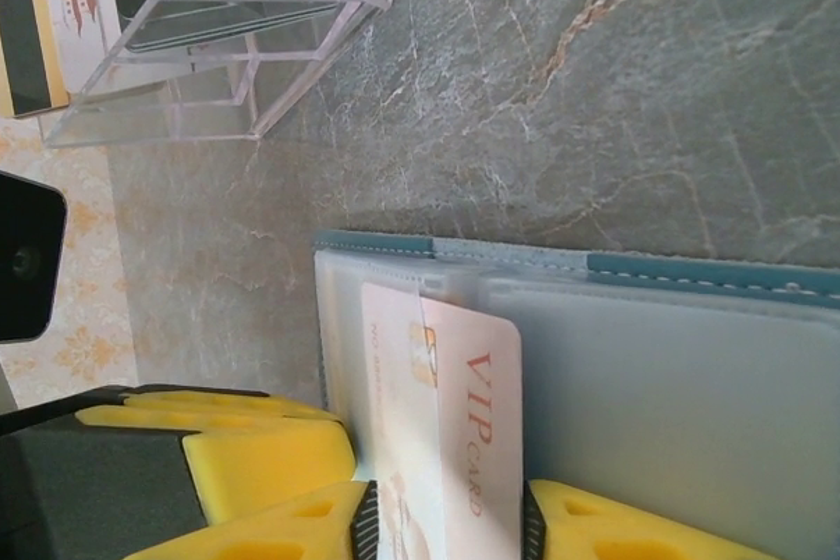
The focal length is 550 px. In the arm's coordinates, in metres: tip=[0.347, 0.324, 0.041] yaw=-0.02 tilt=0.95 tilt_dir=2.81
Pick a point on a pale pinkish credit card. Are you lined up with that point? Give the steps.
Pale pinkish credit card: at (443, 361)
Where the gripper would land, going straight down: (470, 496)
Offset right in the image ≈ -0.007 m
Offset up in the image ≈ 0.023 m
Image right, in the arm's axes = (cos(yaw), sin(yaw)) = (cos(-0.02), sin(-0.02)) = (1.000, -0.020)
Image up, in the arm's axes = (-sin(yaw), cos(yaw)) = (0.020, 1.000)
Move = offset right * image right + offset up * image up = -0.007 * (1.000, -0.020) + 0.023 * (0.020, 1.000) = (-0.007, 0.023) m
New position = tip + move = (0.347, 0.324) + (-0.007, 0.023) = (0.340, 0.347) m
Length of the move = sqrt((-0.007)^2 + 0.023^2) = 0.024 m
Lined up (within 0.02 m)? 0.024 >= 0.02, so no
